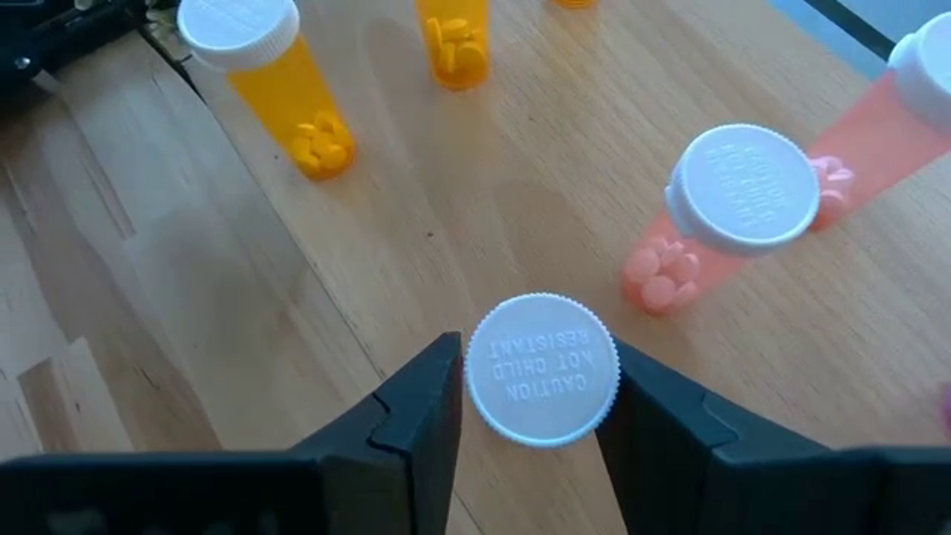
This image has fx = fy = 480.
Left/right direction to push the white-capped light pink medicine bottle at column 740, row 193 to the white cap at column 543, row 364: left.
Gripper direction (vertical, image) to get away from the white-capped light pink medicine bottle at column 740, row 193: down.
